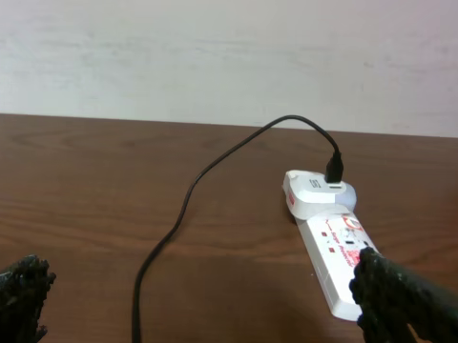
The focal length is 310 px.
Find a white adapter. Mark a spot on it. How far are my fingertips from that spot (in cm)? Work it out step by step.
Where the fingertips would meet: at (192, 283), depth ≈ 9.5 cm
White adapter: at (322, 201), depth ≈ 33.2 cm
Forward = object depth - fingertip depth = 33.2 - 9.5 = 23.7 cm
Right of the fingertips ≈ 13.9 cm
Down from the fingertips ≈ -0.1 cm
Total distance = √(forward² + right² + down²) = √(23.7² + 13.9² + (-0.1)²) = 27.5 cm
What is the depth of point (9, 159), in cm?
47.4
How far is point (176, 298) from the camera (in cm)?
27.6
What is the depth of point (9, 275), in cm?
8.0
